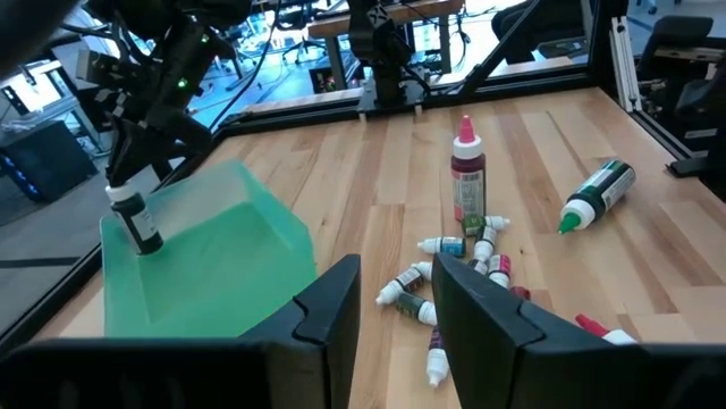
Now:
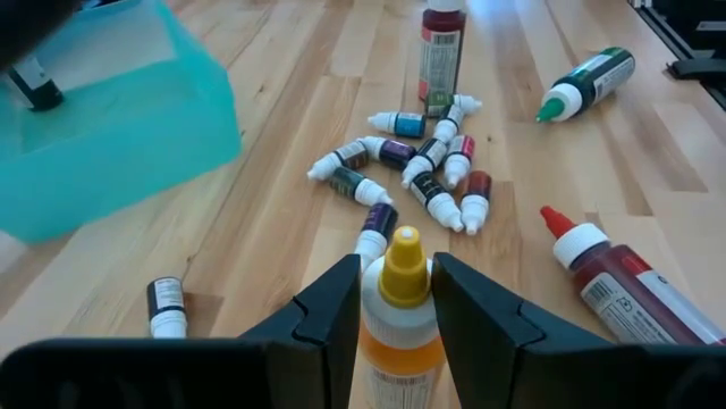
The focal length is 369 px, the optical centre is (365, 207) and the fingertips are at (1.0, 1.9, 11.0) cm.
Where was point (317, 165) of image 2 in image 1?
[383, 292]
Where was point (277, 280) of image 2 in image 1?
[366, 397]
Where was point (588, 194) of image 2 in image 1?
[616, 297]
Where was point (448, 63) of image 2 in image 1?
[476, 193]
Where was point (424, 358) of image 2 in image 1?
out of view
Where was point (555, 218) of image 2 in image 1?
[589, 325]
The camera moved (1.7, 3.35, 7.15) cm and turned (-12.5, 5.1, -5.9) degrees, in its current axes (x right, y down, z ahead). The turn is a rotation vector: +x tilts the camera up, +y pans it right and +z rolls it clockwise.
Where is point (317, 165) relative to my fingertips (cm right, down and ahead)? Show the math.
In image 1: (383, 292)
Lens distortion: small
Corrected for the turn = (383, 292) rotated by (12.5, -5.1, 5.9) degrees = (345, 210)
Disparity in y = 210 - 165 = 45 px
Pixels from centre = 210 - 207 = 3 px
Depth = (focal length × move down - pixels from centre × move ahead) / disparity = (369 × 3.35 - 3 × 7.15) / 45 = (1236.15 - 21.45) / 45 = 1214.7 / 45 = 27.0 cm
Right of the camera = (x - centre x) × depth / focal length = (317 - 365) × 27.0 / 369 = -3.5 cm
Down from the camera = (y - centre y) × depth / focal length = (165 - 207) × 27.0 / 369 = -3.1 cm
Offset = (right, down, depth) - fingertips = (-3.5, -3.1, 27.0) - (1.0, 1.9, 11.0) = (-4.5, -5.0, 16.0) cm
Between the fingers? no
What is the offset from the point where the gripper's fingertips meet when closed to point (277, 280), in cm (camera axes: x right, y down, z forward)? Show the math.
In image 1: (366, 397)
Lens distortion: small
Corrected for the turn = (366, 397) rotated by (12.5, -5.1, 5.9) degrees = (320, 303)
Disparity in x = 320 - 277 = 43 px
Pixels from centre = 320 - 365 = -45 px
Depth = (focal length × move right - pixels from centre × move ahead) / disparity = (369 × 1.7 - (-45) × 7.15) / 43 = (627.3 - (-321.75)) / 43 = 949.05 / 43 = 22.1 cm
Right of the camera = (x - centre x) × depth / focal length = (277 - 365) × 22.1 / 369 = -5.3 cm
Down from the camera = (y - centre y) × depth / focal length = (280 - 207) × 22.1 / 369 = 4.4 cm
Offset = (right, down, depth) - fingertips = (-5.3, 4.4, 22.1) - (1.0, 1.9, 11.0) = (-6.3, 2.5, 11.1) cm
Between the fingers? no
